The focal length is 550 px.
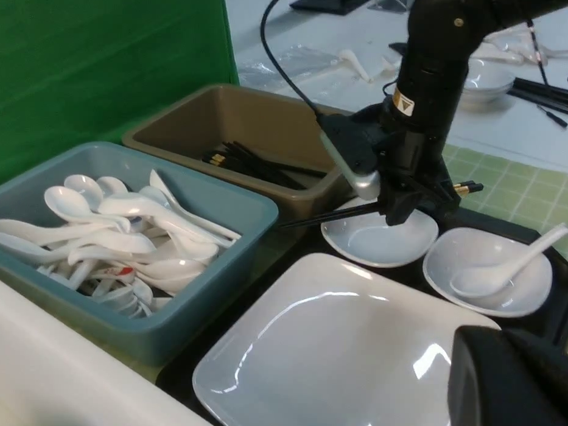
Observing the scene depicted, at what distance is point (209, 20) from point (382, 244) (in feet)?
1.512

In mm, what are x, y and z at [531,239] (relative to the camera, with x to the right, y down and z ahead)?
(296, 32, 657)

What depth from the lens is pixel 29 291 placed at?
1.816ft

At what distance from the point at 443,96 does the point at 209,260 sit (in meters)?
0.284

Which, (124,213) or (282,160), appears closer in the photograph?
(124,213)

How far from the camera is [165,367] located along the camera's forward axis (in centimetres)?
53.2

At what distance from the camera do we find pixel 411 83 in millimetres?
465

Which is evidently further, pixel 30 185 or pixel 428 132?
pixel 30 185

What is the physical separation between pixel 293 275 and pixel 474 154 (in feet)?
1.333

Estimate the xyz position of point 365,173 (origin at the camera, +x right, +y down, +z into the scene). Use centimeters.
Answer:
(7.1, -3.4, 47.8)

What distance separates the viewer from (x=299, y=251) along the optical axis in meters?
0.668

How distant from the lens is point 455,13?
0.406m

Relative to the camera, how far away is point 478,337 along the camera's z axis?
0.094 meters

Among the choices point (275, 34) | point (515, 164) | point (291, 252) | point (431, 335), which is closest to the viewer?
point (431, 335)

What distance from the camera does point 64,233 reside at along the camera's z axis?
63.2 centimetres

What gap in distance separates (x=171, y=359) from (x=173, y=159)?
279mm

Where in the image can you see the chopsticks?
(324, 216)

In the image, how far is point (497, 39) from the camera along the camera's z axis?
121.8cm
